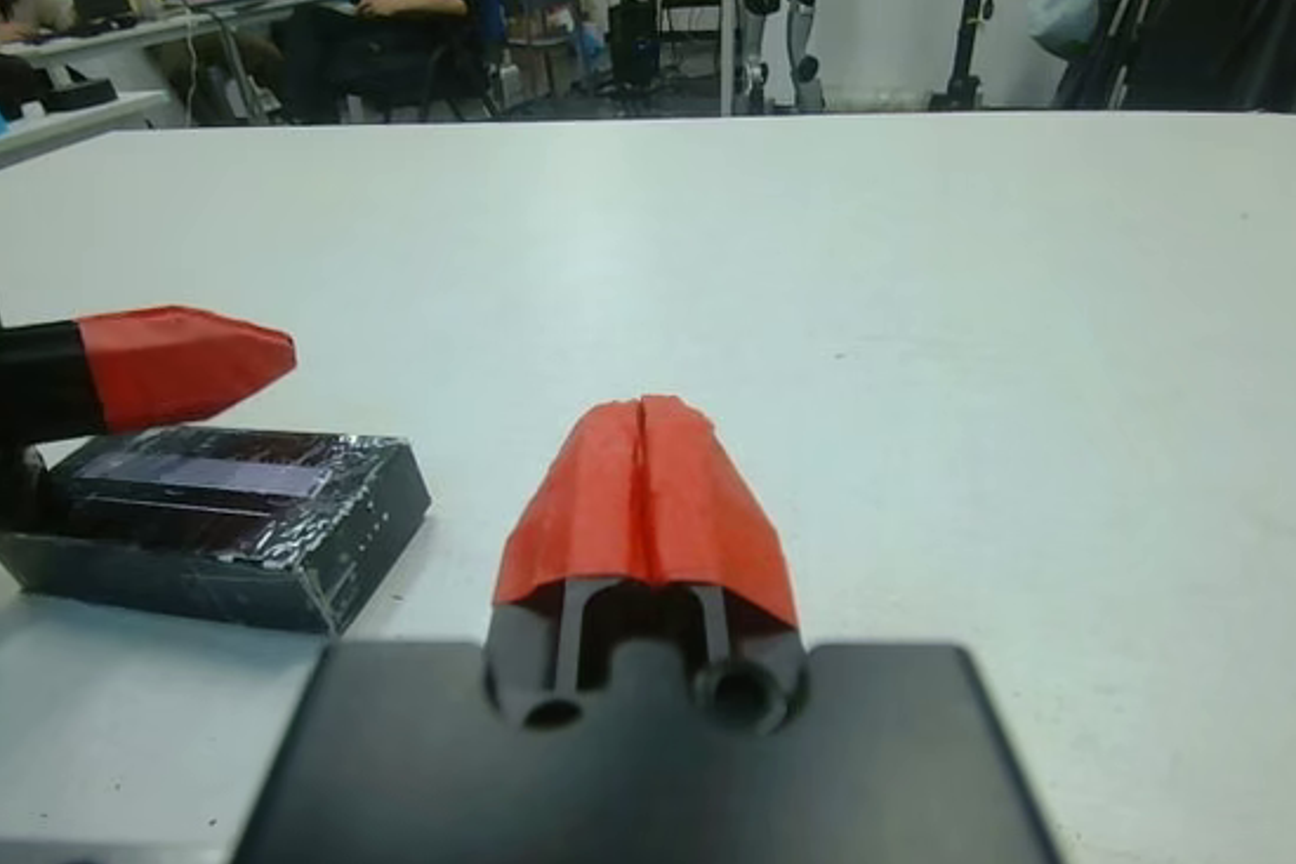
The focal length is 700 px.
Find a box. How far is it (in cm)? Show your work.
Location: (215, 559)
Opposite edges: (35, 514), (412, 539)
Span in the image = √((412 − 35)² + (539 − 514)²) = 378 px
Physical span ≈ 10.3 cm
Distance from the camera = focal length × physical span ÷ span in the image = 700 × 10.3 ÷ 378 = 19.1 cm
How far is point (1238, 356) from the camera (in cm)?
26.7
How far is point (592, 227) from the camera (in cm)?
43.3
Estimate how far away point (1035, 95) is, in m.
2.818
